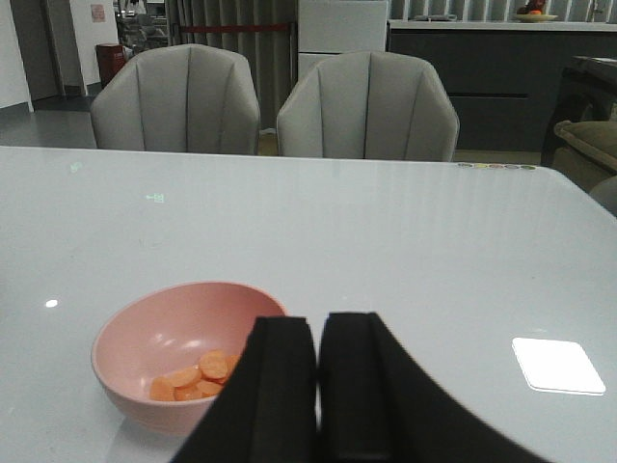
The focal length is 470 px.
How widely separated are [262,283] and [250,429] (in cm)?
42.9

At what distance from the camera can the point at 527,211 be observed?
2.250ft

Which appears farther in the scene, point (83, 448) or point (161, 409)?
point (83, 448)

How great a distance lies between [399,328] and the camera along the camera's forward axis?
0.433 m

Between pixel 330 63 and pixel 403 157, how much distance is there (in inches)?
12.96

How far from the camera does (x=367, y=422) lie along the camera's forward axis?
3.19 inches

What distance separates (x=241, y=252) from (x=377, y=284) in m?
0.168

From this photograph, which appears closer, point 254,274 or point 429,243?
point 254,274

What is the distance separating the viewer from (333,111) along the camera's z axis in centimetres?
131.5

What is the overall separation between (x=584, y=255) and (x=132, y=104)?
1212 mm

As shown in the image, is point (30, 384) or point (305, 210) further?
point (305, 210)

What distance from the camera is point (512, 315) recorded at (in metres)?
0.453

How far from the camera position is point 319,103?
1304mm

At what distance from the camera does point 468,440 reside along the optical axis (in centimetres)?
6.9

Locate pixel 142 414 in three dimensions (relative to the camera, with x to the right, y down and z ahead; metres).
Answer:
(-0.096, 0.114, 0.281)

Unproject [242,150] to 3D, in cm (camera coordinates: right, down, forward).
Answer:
(-17.6, -19.3, 132.4)

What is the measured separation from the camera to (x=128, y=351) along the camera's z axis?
1.170 feet

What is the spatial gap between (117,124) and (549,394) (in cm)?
128.8

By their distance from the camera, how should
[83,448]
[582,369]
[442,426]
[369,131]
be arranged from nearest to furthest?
1. [442,426]
2. [83,448]
3. [582,369]
4. [369,131]

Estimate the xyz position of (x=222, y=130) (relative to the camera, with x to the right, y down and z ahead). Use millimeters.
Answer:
(-240, -258, 1371)

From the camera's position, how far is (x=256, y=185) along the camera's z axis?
77.6cm

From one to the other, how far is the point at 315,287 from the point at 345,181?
334 mm

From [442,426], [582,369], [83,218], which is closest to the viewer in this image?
[442,426]
